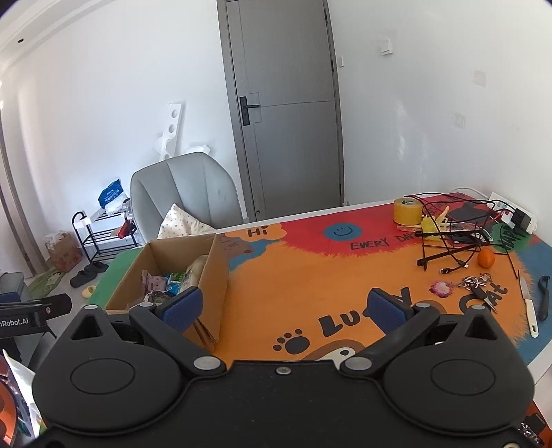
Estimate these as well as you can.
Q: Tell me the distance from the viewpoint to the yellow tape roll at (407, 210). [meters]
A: 0.59 metres
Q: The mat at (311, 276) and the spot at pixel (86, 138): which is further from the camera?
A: the spot at pixel (86, 138)
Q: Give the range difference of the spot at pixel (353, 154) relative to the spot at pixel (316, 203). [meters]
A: -0.41 metres
